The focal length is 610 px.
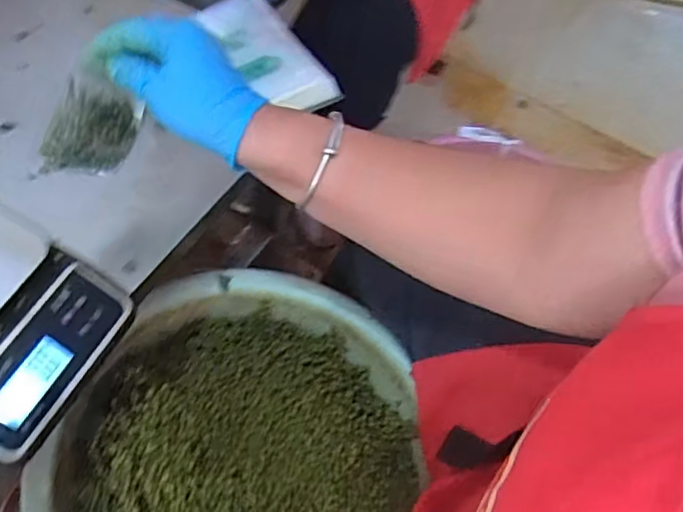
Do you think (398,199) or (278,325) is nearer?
(398,199)

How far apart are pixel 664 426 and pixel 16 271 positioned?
40.1 cm

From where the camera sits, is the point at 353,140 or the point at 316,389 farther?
the point at 316,389

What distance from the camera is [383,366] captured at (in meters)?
0.630

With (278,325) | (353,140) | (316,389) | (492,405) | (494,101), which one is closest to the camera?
(353,140)

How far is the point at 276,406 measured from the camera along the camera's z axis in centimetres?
57.4

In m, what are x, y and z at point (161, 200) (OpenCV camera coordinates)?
(-0.164, -0.050, 0.536)

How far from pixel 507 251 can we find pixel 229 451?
0.990 ft

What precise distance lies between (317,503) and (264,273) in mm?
229

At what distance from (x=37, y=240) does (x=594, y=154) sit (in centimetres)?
108.4

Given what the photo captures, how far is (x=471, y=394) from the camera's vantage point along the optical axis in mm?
519

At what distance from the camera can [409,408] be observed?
0.614m

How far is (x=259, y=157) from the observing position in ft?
1.282

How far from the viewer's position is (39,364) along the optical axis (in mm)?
413

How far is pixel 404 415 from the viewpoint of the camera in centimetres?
62.0

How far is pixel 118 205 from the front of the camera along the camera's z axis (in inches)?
21.01

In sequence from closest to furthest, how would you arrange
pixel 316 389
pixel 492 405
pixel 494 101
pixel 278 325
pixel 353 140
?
1. pixel 353 140
2. pixel 492 405
3. pixel 316 389
4. pixel 278 325
5. pixel 494 101

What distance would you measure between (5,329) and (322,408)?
0.959 ft

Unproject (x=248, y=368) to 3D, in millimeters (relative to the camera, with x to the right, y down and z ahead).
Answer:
(-96, 114, 605)

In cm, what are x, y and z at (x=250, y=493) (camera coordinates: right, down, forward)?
(-7.9, 20.4, 51.1)

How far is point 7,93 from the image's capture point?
558 mm

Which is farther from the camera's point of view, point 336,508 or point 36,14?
point 36,14

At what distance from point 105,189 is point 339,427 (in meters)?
0.305
